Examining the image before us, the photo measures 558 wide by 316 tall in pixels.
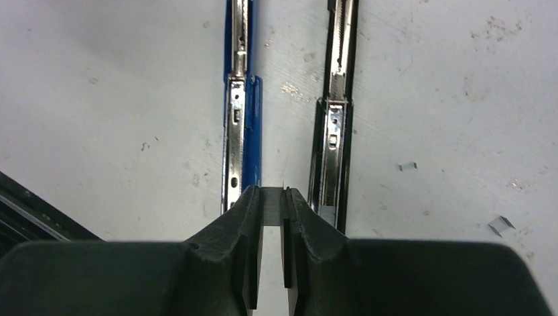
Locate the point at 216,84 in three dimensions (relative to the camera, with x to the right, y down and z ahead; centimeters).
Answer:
(-5.8, -6.8, 26.9)

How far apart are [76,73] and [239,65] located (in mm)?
177

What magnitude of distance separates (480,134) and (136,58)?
12.48 inches

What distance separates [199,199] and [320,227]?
0.210m

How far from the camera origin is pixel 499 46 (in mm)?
235

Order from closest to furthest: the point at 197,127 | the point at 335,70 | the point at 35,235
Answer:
the point at 335,70, the point at 197,127, the point at 35,235

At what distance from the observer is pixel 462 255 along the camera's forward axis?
3.2 centimetres

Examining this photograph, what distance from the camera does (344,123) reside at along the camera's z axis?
230 millimetres

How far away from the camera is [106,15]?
27.7cm

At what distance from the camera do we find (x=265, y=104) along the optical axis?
0.866 ft

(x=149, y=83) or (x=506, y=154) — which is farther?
(x=149, y=83)

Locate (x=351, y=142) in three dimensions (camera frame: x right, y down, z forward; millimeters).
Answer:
(61, -13, 247)

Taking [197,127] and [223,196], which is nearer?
[223,196]

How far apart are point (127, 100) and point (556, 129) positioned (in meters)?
0.377

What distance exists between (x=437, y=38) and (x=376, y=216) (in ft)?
0.523

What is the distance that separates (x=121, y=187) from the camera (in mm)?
289

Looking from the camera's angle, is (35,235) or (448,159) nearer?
(448,159)

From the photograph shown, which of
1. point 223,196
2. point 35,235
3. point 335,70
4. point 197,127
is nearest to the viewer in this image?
point 335,70

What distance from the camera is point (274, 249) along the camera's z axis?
0.273 meters

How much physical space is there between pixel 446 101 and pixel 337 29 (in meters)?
0.110

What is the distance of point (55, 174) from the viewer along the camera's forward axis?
0.298m

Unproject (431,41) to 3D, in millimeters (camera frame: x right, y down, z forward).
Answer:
(128, -97, 241)

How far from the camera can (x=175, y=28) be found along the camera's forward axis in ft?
0.884
